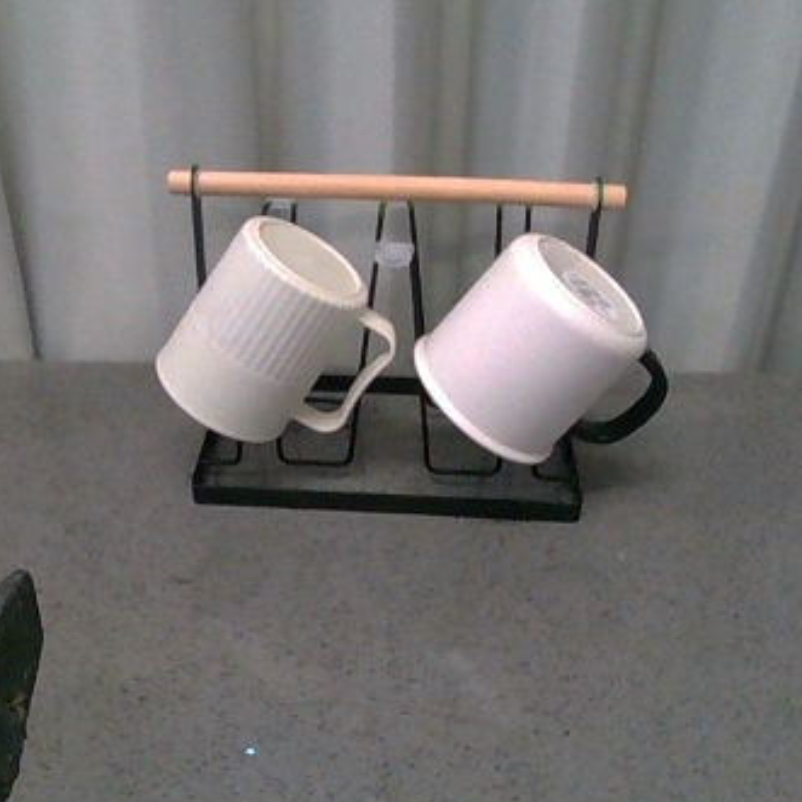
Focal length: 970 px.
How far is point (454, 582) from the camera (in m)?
0.508
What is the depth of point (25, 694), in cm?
9.4
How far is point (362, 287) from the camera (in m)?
0.513
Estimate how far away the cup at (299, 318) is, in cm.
52.1
